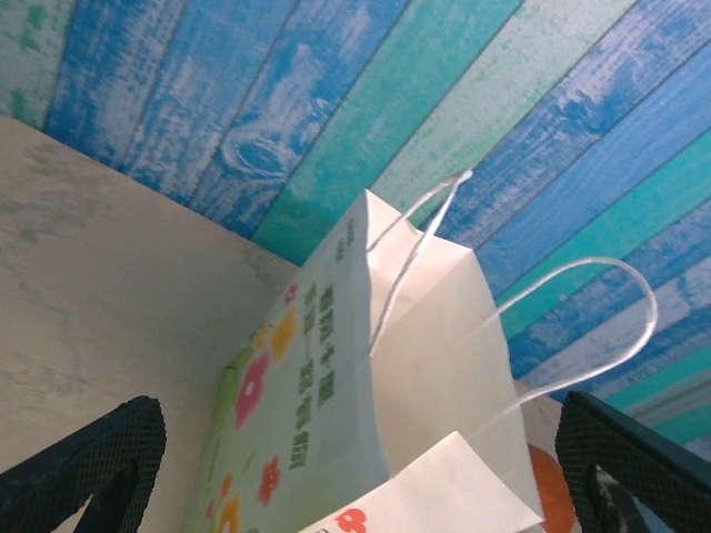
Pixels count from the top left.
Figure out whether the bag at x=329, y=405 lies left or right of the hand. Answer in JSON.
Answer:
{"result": "left"}
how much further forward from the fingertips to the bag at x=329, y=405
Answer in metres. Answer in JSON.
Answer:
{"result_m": 0.103}
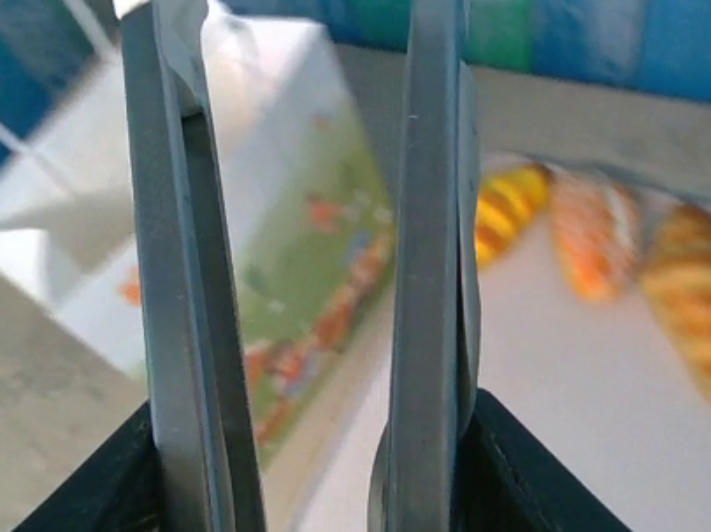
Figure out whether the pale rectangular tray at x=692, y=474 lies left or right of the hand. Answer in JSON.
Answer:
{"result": "right"}
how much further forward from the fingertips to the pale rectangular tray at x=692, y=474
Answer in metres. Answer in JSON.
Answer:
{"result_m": 0.238}
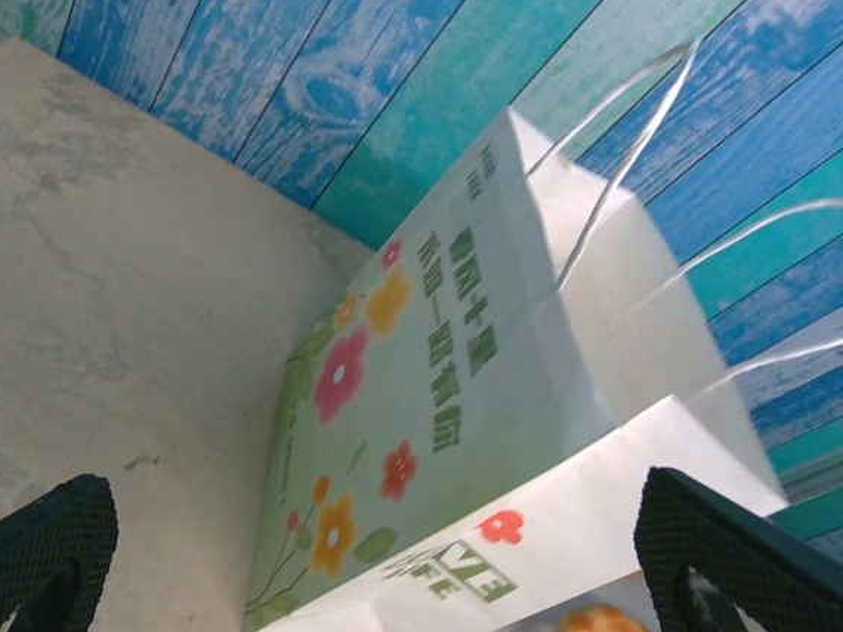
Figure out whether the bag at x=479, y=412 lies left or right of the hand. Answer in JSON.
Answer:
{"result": "right"}
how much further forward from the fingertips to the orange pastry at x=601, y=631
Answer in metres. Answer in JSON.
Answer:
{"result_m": 0.182}
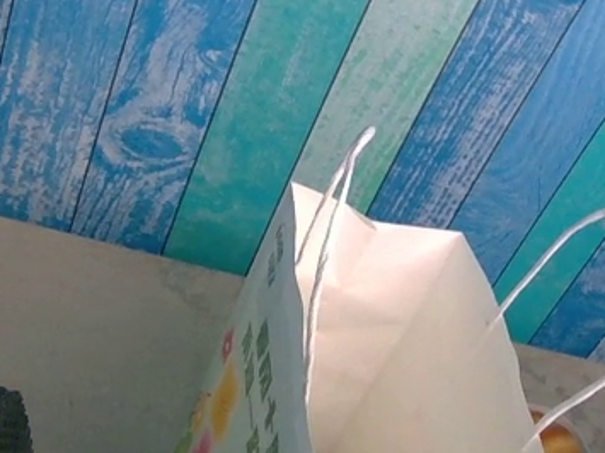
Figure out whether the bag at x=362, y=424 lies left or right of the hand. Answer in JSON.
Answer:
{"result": "right"}
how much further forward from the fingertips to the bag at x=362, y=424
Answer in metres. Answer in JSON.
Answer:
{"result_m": 0.250}
